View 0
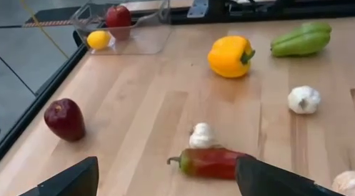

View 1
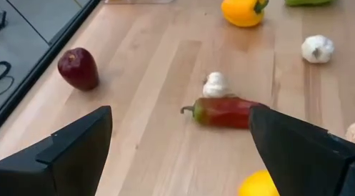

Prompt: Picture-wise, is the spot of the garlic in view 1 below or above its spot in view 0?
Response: above

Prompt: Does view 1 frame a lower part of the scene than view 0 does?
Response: yes

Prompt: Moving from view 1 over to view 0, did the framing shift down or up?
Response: up

